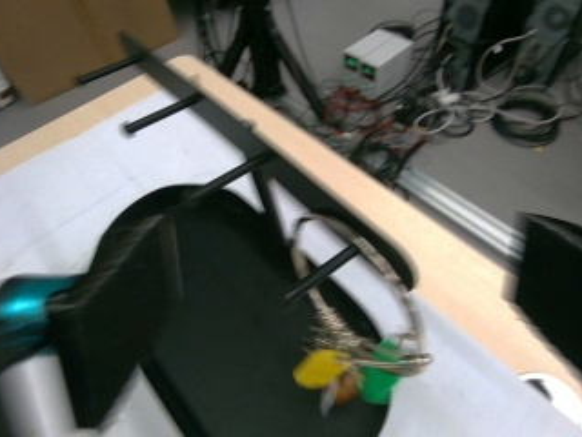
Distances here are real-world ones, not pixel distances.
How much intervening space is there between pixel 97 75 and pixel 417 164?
45.34 inches

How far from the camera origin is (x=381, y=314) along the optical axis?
327 millimetres

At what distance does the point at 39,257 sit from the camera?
15.90 inches

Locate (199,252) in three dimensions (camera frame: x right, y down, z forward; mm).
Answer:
(-88, 32, 382)

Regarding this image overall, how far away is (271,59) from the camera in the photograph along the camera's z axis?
141.6 centimetres

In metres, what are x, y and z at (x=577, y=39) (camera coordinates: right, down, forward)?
(0.989, -0.619, 1.331)

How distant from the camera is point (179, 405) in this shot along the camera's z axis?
301mm

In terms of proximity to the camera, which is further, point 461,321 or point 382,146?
point 382,146

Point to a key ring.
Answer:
(364,301)

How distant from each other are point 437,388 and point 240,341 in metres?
0.155

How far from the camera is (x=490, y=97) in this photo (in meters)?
1.388

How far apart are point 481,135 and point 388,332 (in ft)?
3.922

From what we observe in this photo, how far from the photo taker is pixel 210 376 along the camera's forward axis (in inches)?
12.26

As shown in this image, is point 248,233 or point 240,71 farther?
point 240,71

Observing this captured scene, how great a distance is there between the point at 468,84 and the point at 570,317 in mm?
1581

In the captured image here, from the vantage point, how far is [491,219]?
43.75 inches

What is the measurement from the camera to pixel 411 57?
1.536 m

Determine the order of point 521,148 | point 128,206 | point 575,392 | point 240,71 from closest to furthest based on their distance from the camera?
point 575,392
point 128,206
point 521,148
point 240,71
